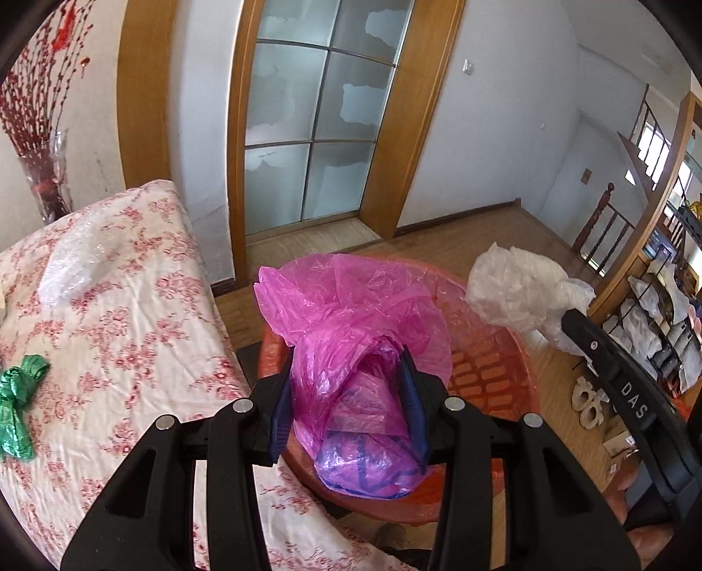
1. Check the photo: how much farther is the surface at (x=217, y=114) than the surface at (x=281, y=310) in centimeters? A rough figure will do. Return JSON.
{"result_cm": 51}
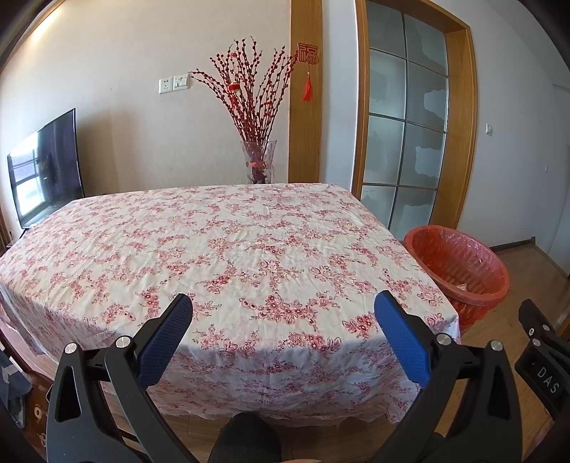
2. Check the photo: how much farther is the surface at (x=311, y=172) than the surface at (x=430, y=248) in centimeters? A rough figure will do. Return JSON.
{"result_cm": 63}
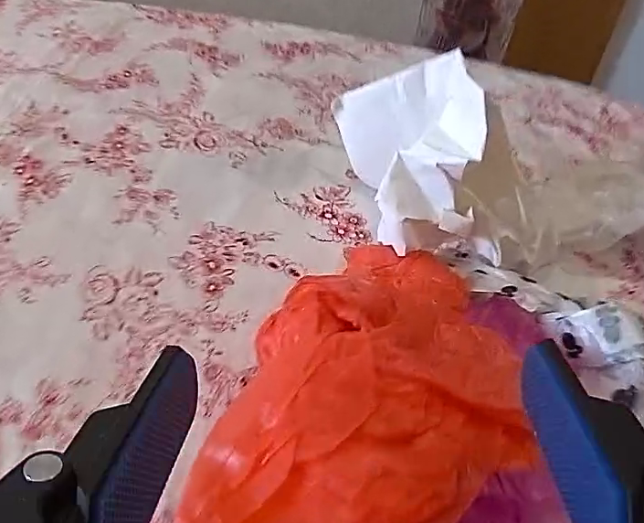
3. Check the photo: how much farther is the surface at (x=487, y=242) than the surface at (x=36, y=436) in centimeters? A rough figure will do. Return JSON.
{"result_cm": 6}
